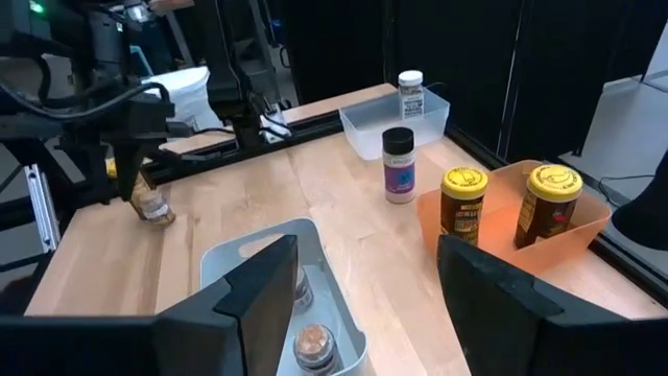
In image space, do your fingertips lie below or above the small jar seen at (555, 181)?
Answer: below
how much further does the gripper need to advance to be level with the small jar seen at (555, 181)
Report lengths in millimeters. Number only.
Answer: 236
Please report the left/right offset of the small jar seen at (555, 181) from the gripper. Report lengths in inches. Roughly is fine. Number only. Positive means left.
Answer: -9
